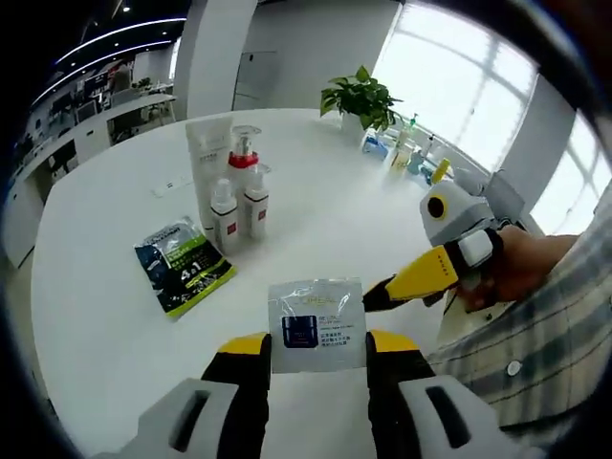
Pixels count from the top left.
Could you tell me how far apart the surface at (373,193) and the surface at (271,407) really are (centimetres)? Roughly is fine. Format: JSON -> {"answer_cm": 52}
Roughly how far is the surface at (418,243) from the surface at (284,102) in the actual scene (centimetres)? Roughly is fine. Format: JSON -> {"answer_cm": 284}
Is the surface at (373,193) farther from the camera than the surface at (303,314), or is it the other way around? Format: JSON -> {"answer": "surface at (373,193)"}
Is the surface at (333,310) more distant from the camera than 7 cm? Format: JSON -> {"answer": true}
